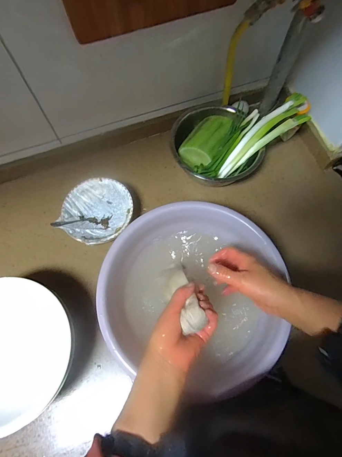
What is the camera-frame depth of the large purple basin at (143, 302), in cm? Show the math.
Edge pixels: (193, 201), (193, 400)
Physical span parallel to the image plane ≈ 34.7 cm
Span in the image = 400 − 201 = 199 px
Focal length ≈ 260 px
Depth = focal length × physical span / span in the image = 260 × 34.7 / 199 = 45.3 cm
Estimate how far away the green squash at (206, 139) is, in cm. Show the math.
Edge pixels: (227, 116), (186, 165)
Physical span parallel to the image plane ≈ 14.4 cm
Span in the image = √((227 − 186)² + (165 − 116)²) = 64 px
Depth = focal length × physical span / span in the image = 260 × 14.4 / 64 = 58.5 cm
